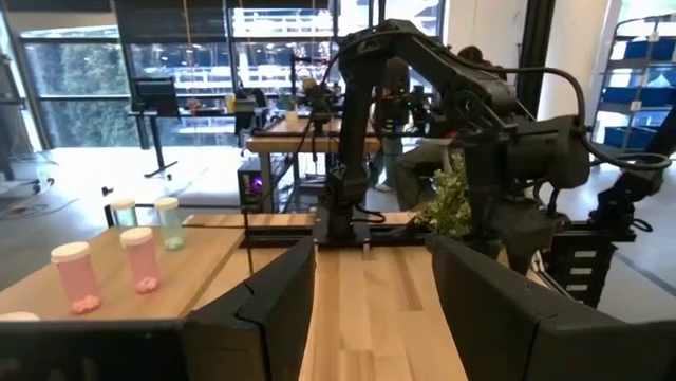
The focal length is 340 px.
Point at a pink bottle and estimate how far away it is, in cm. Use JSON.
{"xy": [71, 259], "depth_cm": 29.0}
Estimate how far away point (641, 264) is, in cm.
233.0
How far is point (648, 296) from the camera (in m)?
1.981
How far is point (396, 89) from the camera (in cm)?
261.0
